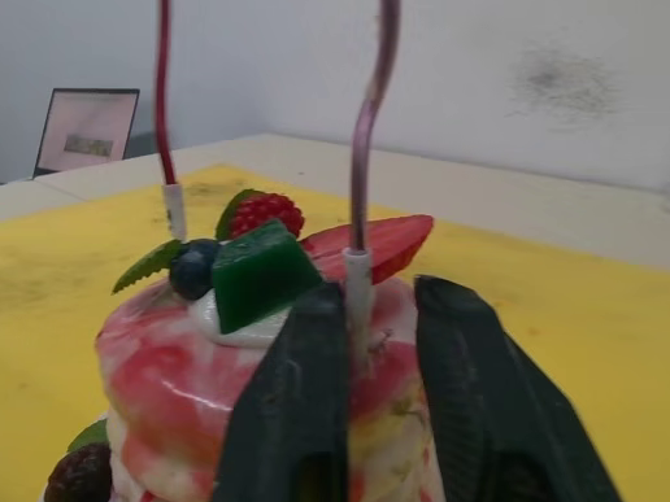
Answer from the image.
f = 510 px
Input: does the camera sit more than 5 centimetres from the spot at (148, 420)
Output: yes
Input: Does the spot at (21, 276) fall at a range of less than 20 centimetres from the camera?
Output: no
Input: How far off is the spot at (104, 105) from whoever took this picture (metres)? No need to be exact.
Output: 1.10 metres, roughly.
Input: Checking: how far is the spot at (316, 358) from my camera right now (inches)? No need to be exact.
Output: About 3 inches from the camera.
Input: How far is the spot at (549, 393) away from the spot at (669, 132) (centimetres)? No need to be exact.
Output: ~57 centimetres
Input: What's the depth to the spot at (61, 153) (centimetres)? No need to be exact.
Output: Estimated at 118 centimetres.
